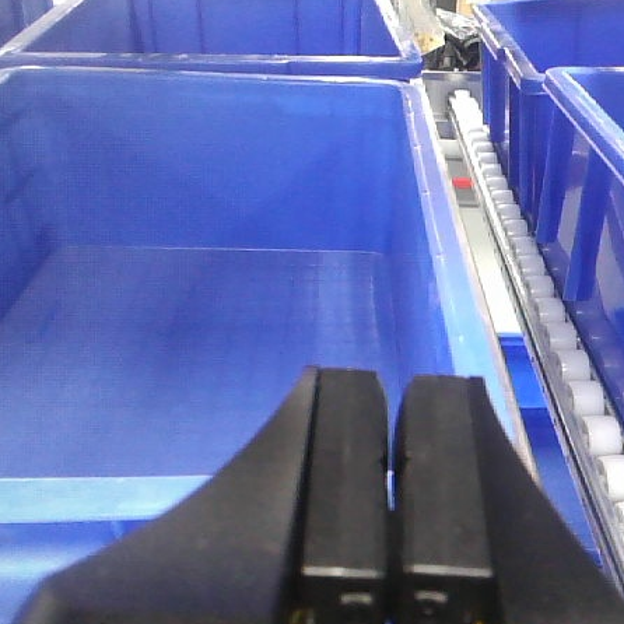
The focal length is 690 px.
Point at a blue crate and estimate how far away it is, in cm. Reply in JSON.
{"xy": [154, 17], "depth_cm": 98.1}
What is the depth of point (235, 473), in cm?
8.7
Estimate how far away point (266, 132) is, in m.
0.565
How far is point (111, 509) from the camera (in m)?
0.195
